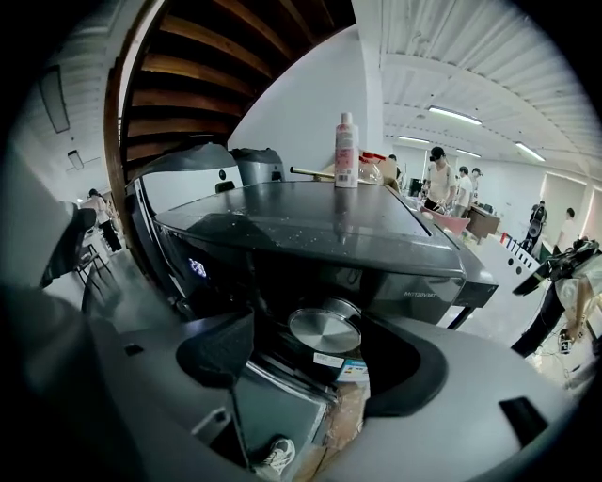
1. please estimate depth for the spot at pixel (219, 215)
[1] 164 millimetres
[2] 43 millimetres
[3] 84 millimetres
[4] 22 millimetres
1
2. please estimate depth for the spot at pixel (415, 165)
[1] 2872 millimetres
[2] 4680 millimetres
2
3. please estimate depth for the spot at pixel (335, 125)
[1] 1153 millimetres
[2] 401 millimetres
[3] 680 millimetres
1
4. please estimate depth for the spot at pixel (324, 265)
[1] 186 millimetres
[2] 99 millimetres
2
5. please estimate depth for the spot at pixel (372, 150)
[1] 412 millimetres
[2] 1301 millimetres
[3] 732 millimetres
2
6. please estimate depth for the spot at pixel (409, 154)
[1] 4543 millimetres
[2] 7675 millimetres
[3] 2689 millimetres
1
